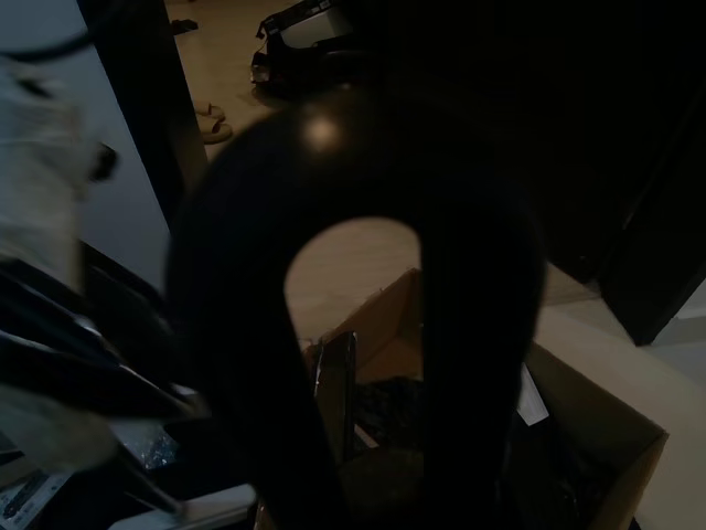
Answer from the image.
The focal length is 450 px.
far object the spot at column 564, row 324 vs the spot at column 130, row 128: spot at column 564, row 324
the spot at column 549, row 490 depth from viewpoint (cm): 58.0
camera depth of the spot at column 628, row 303 (cm): 84.3
distance camera to the spot at column 156, row 193 (cm): 44.0
depth at the spot at column 701, row 416 (cm): 72.8
the spot at column 588, row 392 depth (from camera) (cm): 59.5
